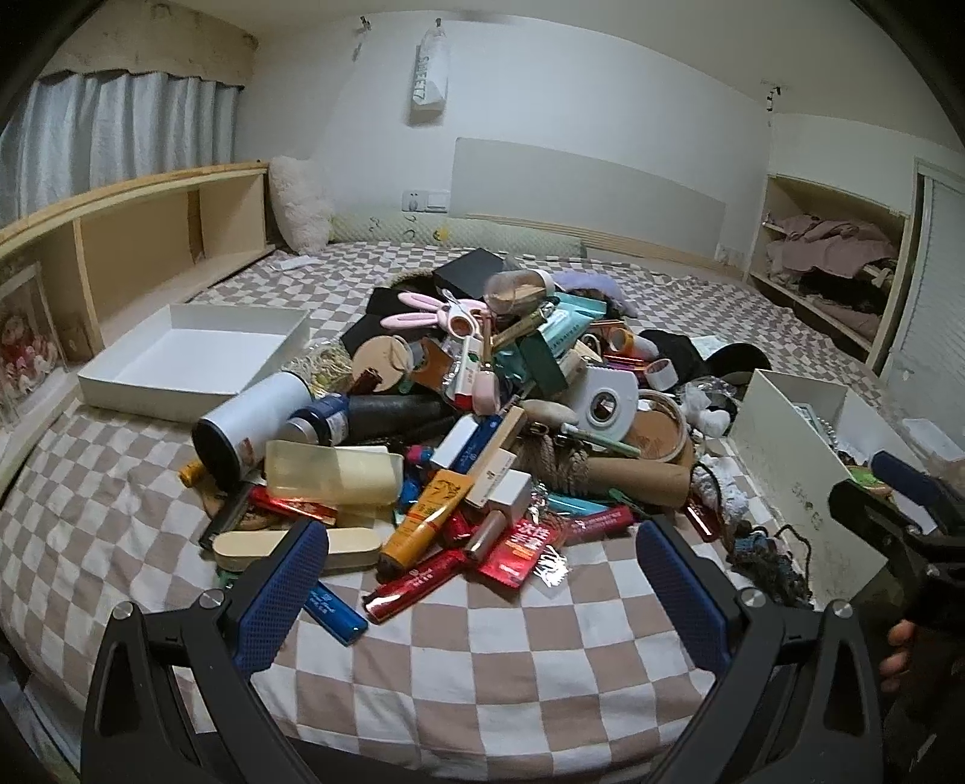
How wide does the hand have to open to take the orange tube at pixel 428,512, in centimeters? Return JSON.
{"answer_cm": 2.8}
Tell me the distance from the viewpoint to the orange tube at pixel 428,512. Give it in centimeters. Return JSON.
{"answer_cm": 27.7}
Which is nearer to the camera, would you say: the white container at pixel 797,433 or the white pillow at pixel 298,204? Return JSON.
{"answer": "white container"}
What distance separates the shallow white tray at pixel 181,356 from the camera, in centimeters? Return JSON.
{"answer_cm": 43.6}
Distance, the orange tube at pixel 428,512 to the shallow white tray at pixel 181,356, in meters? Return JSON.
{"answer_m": 0.484}
